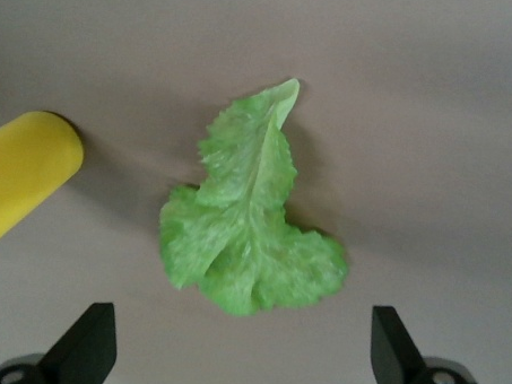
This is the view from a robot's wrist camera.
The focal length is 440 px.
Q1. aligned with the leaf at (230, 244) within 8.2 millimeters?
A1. Nope

